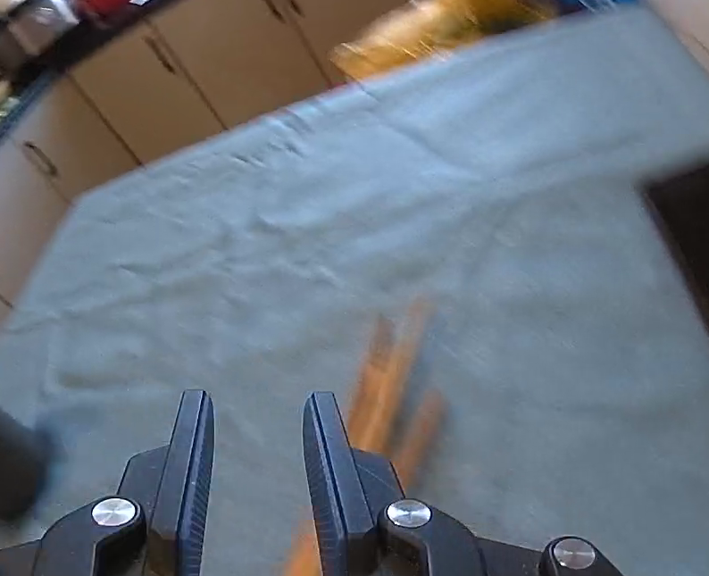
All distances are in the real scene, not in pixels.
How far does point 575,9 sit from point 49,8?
1461mm

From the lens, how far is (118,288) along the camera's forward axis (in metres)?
0.459

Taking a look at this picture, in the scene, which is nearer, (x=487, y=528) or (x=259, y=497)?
(x=487, y=528)

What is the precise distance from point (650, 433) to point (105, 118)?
1769 millimetres

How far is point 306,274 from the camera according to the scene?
1.216 ft

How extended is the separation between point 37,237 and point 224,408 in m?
1.220

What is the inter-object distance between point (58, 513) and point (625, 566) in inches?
13.15

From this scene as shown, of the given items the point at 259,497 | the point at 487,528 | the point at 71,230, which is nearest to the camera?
the point at 487,528

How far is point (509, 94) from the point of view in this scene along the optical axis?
16.25 inches

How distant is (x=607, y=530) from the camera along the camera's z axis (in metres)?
0.195

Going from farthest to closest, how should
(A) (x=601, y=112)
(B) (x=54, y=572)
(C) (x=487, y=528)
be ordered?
(A) (x=601, y=112) → (C) (x=487, y=528) → (B) (x=54, y=572)

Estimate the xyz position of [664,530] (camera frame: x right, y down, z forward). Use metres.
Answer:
(0.132, 0.098, 0.183)

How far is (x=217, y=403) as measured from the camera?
32.6cm

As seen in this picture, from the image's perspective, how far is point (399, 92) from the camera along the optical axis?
1.582 ft

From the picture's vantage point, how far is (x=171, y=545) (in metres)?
0.073

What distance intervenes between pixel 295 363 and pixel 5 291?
114.3 cm

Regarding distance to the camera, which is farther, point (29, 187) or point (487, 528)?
point (29, 187)

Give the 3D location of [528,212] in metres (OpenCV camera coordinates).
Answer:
(0.109, -0.045, 0.326)

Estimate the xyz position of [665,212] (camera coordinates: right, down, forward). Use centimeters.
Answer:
(17.9, -3.9, 27.3)

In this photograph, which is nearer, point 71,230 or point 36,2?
point 71,230

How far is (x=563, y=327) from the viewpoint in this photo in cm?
26.8

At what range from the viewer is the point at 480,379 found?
0.268m

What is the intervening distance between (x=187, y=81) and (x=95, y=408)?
1.363 metres
